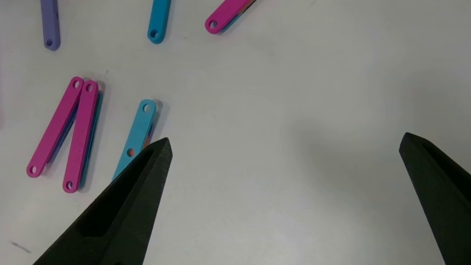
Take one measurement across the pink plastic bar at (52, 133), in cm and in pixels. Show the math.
Real size: about 13.0 cm
Edge pixels: (31, 177), (81, 78)
Apparent size = sqrt((81 - 31)^2 + (177 - 78)^2) = 111 px
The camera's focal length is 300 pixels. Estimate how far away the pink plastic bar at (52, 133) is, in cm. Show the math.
Distance = focal length * real size / apparent size = 300 * 13.0 / 111 = 35.1 cm
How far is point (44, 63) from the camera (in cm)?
37.7
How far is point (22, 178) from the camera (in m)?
0.364
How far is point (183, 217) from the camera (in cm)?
30.4
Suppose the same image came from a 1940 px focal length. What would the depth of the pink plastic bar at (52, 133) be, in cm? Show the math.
Distance = focal length * real size / apparent size = 1940 * 13.0 / 111 = 227.2 cm
